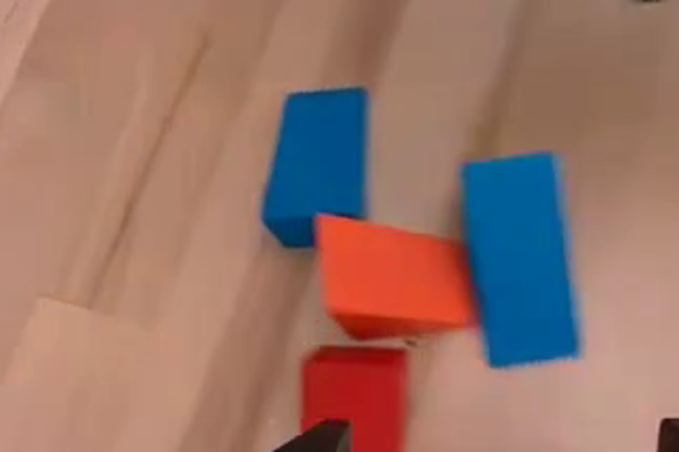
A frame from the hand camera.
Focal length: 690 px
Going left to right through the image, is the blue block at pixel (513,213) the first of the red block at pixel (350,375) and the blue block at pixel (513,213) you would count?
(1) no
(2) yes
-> 1
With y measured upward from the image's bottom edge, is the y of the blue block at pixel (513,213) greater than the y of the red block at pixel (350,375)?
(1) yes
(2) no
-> 1
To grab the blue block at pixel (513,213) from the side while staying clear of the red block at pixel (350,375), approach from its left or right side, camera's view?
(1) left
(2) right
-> 2
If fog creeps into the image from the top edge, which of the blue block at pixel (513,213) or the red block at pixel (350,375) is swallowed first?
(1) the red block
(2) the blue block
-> 2
